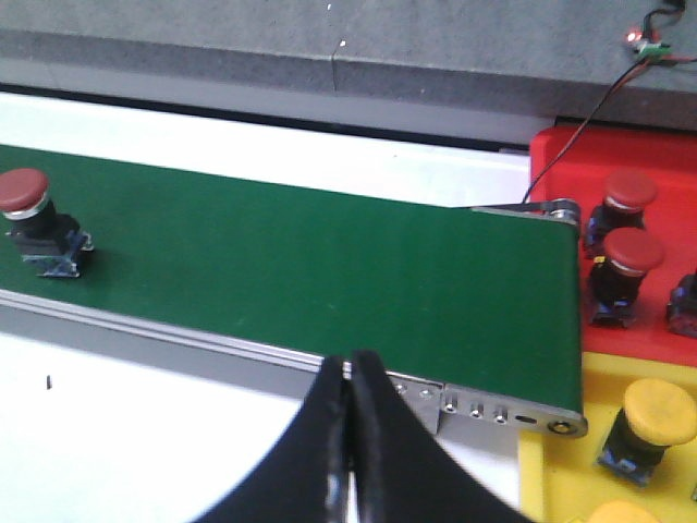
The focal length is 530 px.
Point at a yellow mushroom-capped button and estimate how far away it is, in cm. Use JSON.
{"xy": [659, 409], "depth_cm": 28.8}
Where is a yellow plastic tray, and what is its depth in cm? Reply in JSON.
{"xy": [564, 485], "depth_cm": 33.7}
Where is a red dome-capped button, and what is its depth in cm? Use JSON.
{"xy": [23, 185], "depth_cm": 34.4}
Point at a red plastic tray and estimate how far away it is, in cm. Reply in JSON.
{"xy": [667, 157], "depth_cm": 50.8}
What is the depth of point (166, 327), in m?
0.36
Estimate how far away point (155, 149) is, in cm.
59.7
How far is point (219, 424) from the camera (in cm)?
38.0
